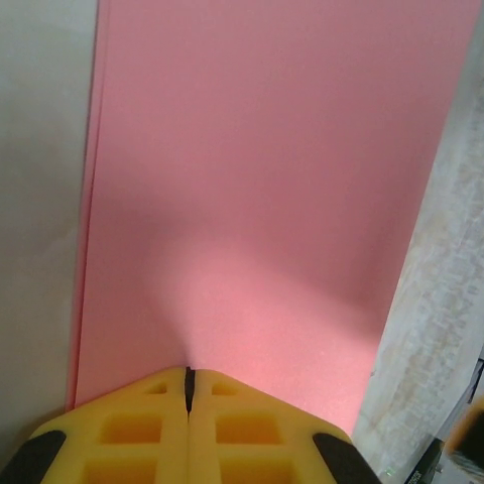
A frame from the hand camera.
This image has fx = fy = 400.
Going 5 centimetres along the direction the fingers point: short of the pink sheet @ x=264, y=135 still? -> No
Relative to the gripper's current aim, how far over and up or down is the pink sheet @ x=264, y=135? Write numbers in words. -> Right two centimetres, up five centimetres
